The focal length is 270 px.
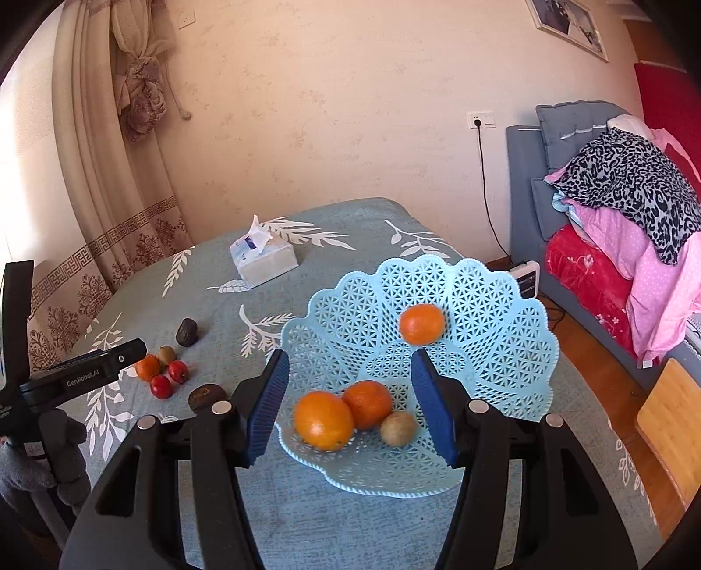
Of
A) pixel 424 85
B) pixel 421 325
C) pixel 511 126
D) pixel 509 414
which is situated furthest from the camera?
pixel 511 126

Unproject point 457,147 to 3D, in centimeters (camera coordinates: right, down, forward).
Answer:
(55.3, -70.5, 113.8)

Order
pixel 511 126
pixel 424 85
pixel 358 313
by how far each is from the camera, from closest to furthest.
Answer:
pixel 358 313 → pixel 424 85 → pixel 511 126

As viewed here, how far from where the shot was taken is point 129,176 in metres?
0.63

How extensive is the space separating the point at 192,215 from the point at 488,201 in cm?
153.5

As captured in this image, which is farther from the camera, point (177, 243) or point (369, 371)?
point (177, 243)

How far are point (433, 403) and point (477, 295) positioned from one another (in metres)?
0.17

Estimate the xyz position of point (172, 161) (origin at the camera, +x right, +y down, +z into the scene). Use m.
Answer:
(-0.804, -0.585, 0.951)

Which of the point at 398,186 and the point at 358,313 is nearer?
the point at 358,313

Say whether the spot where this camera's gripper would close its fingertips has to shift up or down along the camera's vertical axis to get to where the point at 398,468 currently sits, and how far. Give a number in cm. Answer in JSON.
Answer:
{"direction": "down", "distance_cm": 7.8}

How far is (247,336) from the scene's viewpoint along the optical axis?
0.32 metres

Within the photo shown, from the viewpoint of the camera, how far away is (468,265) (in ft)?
0.76

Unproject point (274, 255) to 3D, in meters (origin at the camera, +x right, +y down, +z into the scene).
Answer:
(-0.114, -0.051, 0.407)

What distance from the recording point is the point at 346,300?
0.27 metres

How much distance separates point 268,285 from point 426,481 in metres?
0.35

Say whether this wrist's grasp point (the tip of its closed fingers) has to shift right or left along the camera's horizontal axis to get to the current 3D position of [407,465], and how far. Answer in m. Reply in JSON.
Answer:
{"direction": "right", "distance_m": 0.038}

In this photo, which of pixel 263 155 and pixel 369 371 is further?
pixel 263 155

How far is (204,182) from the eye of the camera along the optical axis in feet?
3.40

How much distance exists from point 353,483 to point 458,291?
191 millimetres

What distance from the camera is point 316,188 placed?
1.15m

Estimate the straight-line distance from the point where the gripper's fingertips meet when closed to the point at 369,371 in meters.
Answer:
0.12

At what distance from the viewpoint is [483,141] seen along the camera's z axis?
1130mm

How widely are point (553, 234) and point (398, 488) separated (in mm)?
1474

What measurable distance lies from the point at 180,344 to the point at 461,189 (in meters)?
1.38

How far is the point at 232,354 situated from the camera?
0.29 meters

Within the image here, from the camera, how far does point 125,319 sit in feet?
1.37

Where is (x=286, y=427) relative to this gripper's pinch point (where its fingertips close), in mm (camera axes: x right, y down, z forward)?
(-42, 56, 31)
